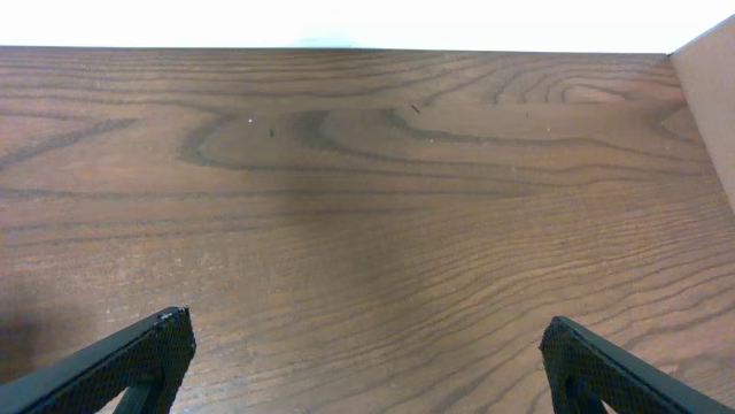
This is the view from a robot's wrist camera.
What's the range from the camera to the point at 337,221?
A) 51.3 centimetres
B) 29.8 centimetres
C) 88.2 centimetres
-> B)
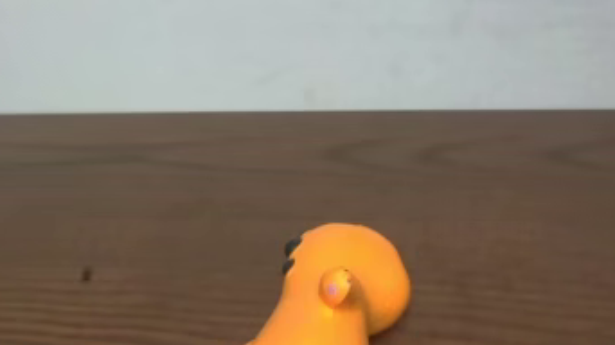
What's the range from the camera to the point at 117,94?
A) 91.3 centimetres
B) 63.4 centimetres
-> B)
